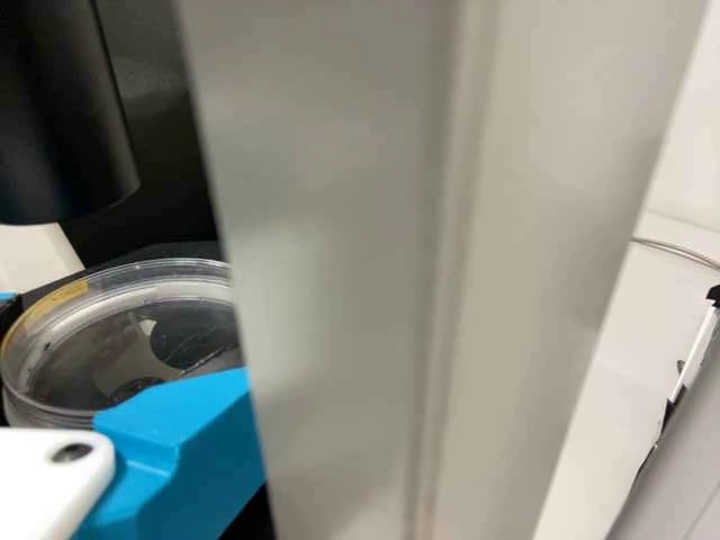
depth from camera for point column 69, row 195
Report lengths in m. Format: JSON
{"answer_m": 0.116}

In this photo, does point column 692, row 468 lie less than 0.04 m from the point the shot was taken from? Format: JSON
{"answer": false}

